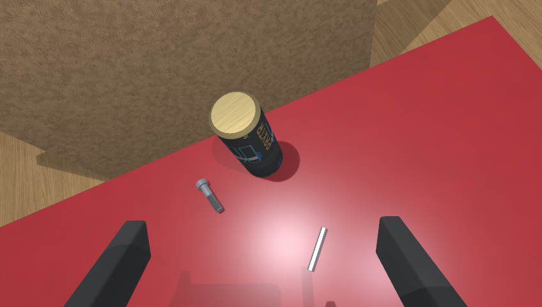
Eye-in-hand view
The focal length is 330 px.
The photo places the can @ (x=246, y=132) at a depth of 309 mm.
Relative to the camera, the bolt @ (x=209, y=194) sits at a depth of 423 mm.
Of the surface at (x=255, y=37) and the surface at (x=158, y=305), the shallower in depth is the surface at (x=158, y=305).
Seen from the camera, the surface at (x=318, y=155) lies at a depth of 425 mm.
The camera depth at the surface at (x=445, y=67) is 432 mm.
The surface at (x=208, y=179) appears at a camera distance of 445 mm.
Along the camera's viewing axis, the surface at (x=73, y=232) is 459 mm out.
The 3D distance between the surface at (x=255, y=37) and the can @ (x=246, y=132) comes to 518 mm.
